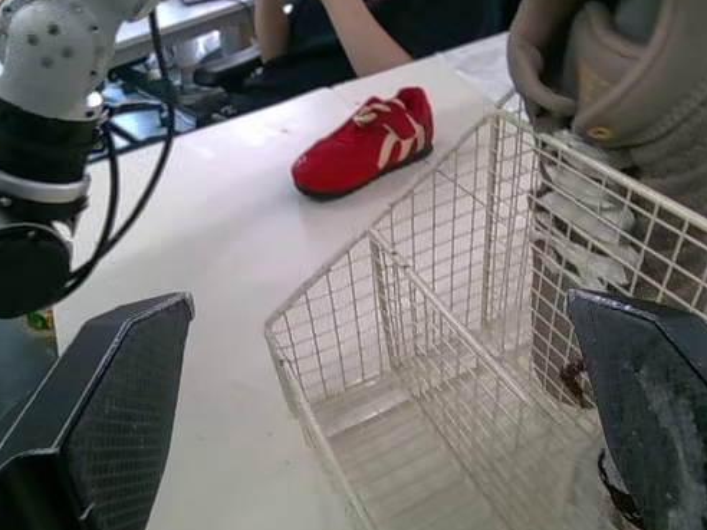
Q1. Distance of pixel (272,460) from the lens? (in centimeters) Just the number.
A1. 34.4

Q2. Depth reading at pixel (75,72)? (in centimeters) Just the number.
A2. 29.4

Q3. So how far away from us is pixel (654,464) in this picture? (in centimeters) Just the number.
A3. 7.4

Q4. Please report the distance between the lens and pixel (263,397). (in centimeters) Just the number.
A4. 38.2

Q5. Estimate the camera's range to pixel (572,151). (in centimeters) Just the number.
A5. 22.8

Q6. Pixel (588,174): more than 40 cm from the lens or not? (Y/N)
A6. N

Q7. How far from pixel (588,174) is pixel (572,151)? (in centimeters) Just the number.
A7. 1.2

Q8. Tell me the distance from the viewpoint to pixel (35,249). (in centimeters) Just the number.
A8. 31.6

